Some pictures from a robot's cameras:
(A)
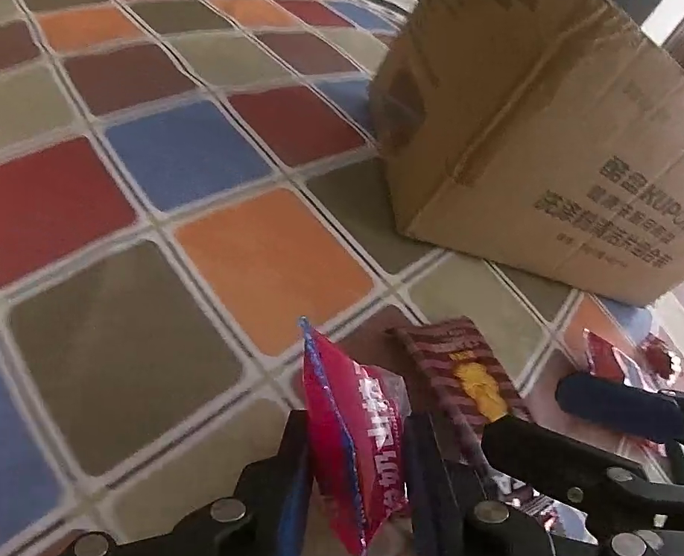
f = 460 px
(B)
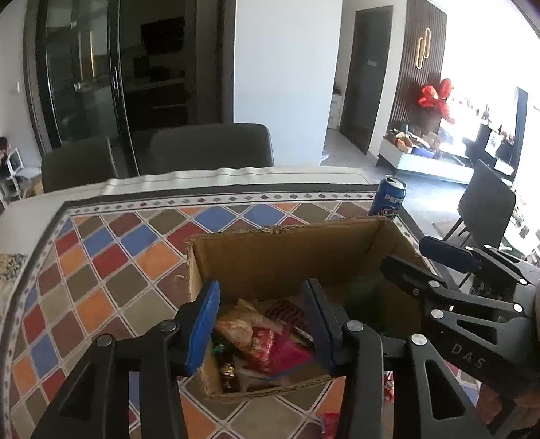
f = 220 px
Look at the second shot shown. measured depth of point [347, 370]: 6.1 cm
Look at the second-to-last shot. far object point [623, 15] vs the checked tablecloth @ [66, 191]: the checked tablecloth @ [66, 191]
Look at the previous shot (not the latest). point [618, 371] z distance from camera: 21.4 cm
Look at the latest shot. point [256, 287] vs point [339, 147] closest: point [256, 287]
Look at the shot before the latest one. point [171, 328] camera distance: 15.0 cm
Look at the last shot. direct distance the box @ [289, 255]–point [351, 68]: 345.3 cm
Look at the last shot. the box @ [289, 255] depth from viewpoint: 24.5 cm
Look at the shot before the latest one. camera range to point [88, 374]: 12.7 cm
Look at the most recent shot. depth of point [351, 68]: 258.2 cm
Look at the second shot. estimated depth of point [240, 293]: 27.4 cm
